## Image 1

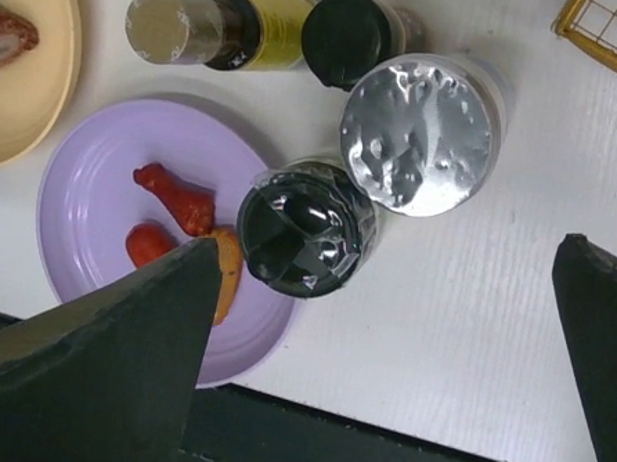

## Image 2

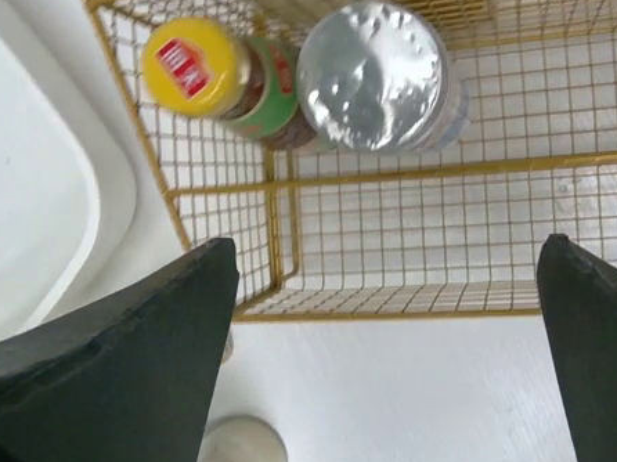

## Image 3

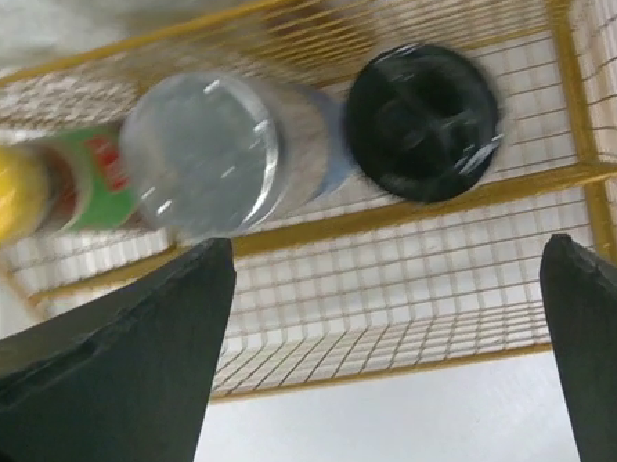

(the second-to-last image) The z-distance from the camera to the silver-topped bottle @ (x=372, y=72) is twenty-two centimetres.
